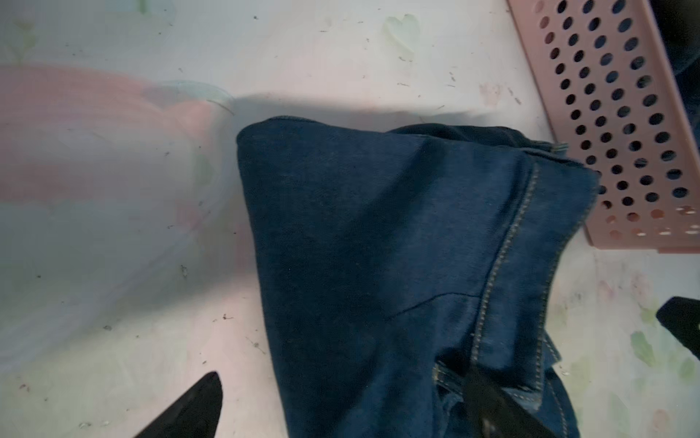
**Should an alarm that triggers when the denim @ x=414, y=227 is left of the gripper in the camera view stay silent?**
yes

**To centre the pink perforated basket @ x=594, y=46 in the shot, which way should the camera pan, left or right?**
right

